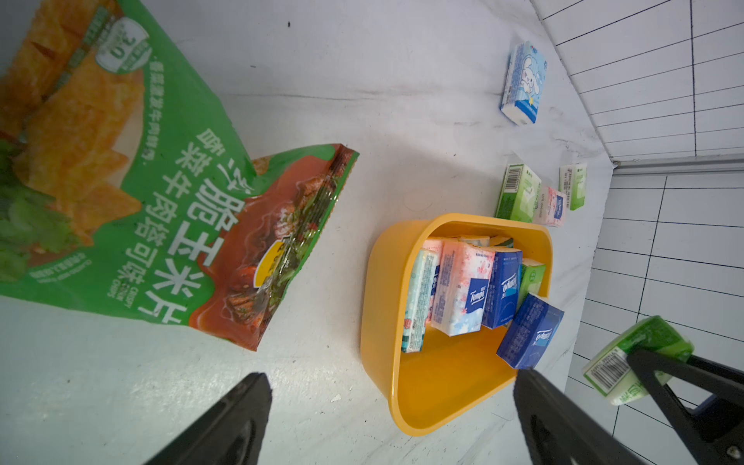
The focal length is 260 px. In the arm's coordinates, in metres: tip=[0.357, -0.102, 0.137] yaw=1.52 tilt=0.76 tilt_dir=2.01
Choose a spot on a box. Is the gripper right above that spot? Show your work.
Box: pixel (533, 328)
Where the gripper would land: (287, 298)
Gap right in the picture ≈ 0.222 m
Gap up in the picture ≈ -0.065 m
Picture right, in the arm's axes = (cos(yaw), sin(yaw)) = (cos(1.52), sin(1.52)) = (0.051, 0.999)
Picture up, in the arm's axes = (-sin(yaw), cos(yaw)) = (-0.999, 0.051)
Move = gap right × picture right + gap up × picture up = 0.222 × (0.051, 0.999) + (-0.065) × (-0.999, 0.051) = (0.076, 0.218) m
Goal = tip + move = (0.357, -0.102) + (0.076, 0.218) = (0.433, 0.116) m
Length of the move = √(0.076² + 0.218²) = 0.231 m
Lined up (within 0.02 m)? 0.231 ≥ 0.02, so no
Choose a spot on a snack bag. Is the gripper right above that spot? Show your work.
Snack bag: pixel (156, 229)
Where the gripper would land: (287, 298)
Gap right in the picture ≈ -0.061 m
Gap up in the picture ≈ 0.051 m
Picture right, in the arm's axes = (cos(yaw), sin(yaw)) = (cos(1.52), sin(1.52)) = (0.051, 0.999)
Picture up, in the arm's axes = (-sin(yaw), cos(yaw)) = (-0.999, 0.051)
Move = gap right × picture right + gap up × picture up = -0.061 × (0.051, 0.999) + 0.051 × (-0.999, 0.051) = (-0.054, -0.058) m
Goal = tip + move = (0.357, -0.102) + (-0.054, -0.058) = (0.303, -0.160) m
Length of the move = √((-0.054)² + (-0.058)²) = 0.079 m
Lined up (within 0.02 m)? 0.079 ≥ 0.02, so no
